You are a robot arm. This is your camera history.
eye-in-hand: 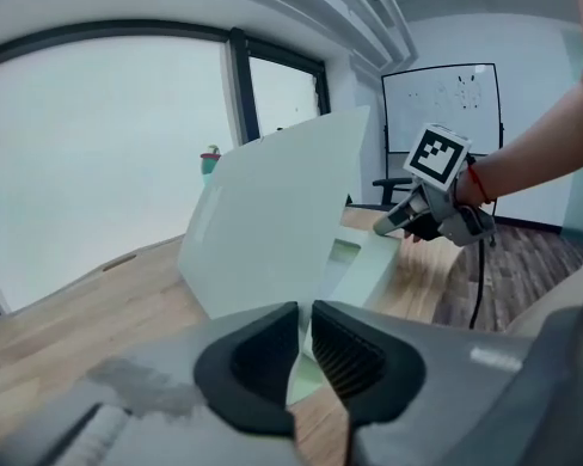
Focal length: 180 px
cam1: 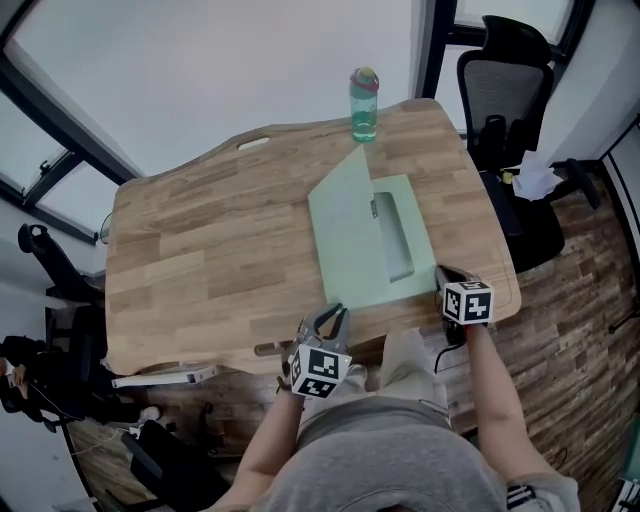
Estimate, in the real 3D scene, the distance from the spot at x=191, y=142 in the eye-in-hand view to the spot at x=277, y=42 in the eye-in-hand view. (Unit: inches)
That's roughly 37.3 inches.

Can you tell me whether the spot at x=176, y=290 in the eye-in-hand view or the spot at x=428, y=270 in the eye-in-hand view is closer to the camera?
The spot at x=428, y=270 in the eye-in-hand view is closer to the camera.

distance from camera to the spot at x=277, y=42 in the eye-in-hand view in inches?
I'd estimate 33.1 inches.

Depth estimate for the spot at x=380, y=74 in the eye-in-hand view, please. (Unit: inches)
The camera is 61.4 inches from the spot at x=380, y=74 in the eye-in-hand view.

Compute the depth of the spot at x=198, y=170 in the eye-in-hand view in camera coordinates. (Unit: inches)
Somewhere near 34.2 inches.

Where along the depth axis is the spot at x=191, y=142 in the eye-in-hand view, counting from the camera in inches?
It's about 31.6 inches away.

